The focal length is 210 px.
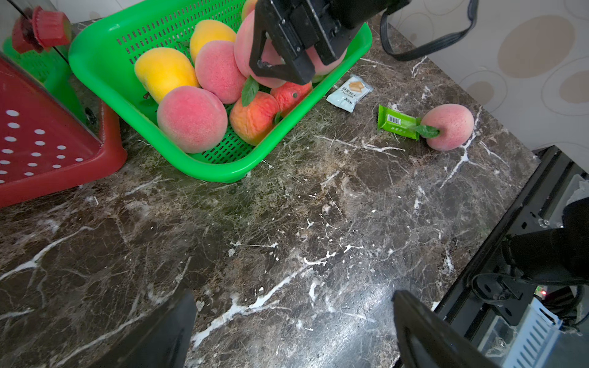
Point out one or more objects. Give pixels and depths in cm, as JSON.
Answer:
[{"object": "lone peach", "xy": [448, 125], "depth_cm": 34.2}, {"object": "worktop", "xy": [287, 223], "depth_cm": 29.6}, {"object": "green wrapper", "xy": [398, 122], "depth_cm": 38.5}]

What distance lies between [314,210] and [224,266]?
0.466 ft

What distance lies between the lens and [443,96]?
46.5cm

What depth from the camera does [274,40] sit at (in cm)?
17.1

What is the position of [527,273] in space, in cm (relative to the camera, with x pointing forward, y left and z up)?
(29.8, -34.0, -12.3)

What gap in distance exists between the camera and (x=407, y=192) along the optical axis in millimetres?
350

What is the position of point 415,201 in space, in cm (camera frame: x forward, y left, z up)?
(34.6, -20.6, -3.1)

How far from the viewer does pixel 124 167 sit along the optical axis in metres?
0.288

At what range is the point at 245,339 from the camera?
0.775 ft

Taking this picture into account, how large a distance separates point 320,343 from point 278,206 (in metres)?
0.167

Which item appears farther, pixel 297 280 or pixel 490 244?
pixel 490 244

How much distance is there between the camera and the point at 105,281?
9.26 inches

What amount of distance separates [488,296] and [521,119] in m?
0.436

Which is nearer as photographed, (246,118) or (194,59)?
(246,118)

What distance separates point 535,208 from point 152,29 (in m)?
0.683

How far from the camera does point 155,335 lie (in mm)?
69

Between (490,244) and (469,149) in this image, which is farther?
(469,149)

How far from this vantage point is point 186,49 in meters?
0.339
